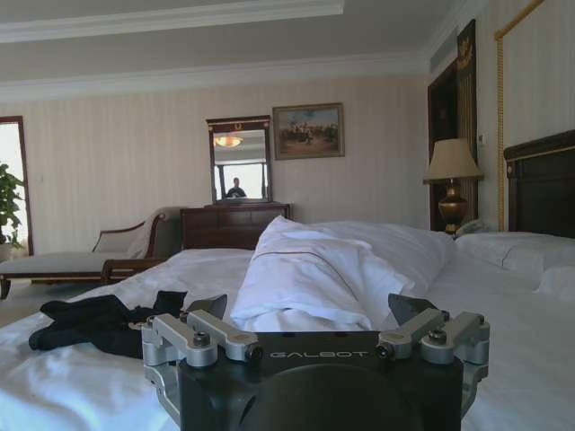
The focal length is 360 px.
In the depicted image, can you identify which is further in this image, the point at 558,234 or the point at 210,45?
the point at 210,45

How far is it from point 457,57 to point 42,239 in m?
4.92

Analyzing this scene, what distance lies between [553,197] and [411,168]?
218.1 centimetres

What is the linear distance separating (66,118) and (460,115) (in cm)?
430.4

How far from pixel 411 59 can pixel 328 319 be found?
13.058ft

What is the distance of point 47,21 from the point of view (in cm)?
312.8

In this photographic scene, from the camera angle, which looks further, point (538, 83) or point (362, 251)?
point (538, 83)

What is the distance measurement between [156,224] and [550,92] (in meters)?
3.21

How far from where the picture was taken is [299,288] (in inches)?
26.78

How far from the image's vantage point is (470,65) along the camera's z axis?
108.72 inches

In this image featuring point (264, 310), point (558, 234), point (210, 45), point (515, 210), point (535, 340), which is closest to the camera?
point (264, 310)

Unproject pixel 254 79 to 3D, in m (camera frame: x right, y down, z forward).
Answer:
(-0.384, -1.600, 4.022)

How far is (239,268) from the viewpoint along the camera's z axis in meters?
1.55

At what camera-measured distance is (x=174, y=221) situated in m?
3.72

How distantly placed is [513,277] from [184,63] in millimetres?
3743

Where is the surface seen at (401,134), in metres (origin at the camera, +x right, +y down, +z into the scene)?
(1.254, -0.955, 3.933)

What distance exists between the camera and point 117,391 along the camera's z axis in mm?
582

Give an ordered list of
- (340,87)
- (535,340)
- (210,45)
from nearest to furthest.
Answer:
(535,340) → (210,45) → (340,87)

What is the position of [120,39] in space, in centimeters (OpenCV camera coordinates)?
(-153.9, -166.3, 323.0)

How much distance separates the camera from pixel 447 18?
3.10 meters

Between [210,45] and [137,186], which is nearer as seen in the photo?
[210,45]

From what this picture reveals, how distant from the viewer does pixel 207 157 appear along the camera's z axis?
13.512 feet

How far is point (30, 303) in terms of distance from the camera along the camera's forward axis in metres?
3.40
